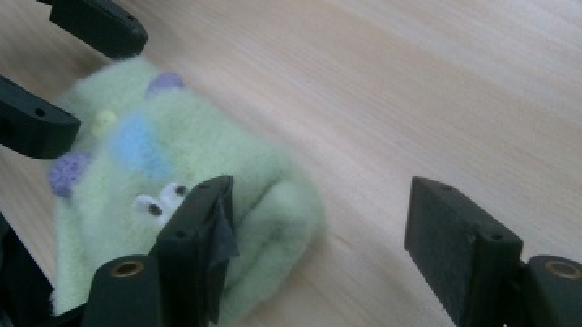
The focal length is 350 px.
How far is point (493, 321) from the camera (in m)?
0.071
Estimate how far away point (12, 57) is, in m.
0.214
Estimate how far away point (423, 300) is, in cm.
12.4
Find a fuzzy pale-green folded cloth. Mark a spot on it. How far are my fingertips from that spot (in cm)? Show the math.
Where the fingertips would meet: pixel (315, 198), depth ≈ 11.2 cm
Fuzzy pale-green folded cloth: pixel (188, 170), depth ≈ 10.1 cm
Ahead = object depth − fingertip depth = 10.1 − 11.2 = -1.1 cm
Right of the fingertips ≈ -3.7 cm
Down from the fingertips ≈ -0.9 cm
Total distance = √(ahead² + right² + down²) = √((-1.1)² + (-3.7)² + (-0.9)²) = 4.0 cm
